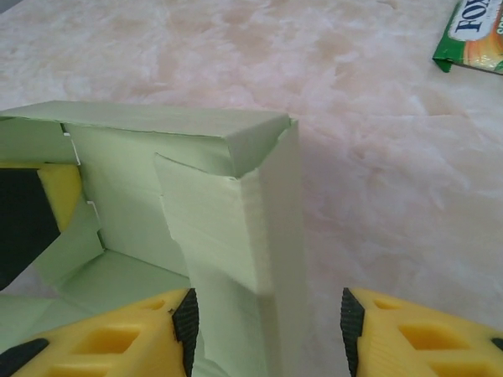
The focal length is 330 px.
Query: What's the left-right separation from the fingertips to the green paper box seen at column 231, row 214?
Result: left by 11 millimeters
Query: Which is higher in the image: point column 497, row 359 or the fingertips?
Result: the fingertips
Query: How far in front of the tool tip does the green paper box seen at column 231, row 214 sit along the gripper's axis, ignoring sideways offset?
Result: roughly 8 millimeters
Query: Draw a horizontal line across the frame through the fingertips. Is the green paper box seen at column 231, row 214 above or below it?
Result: above
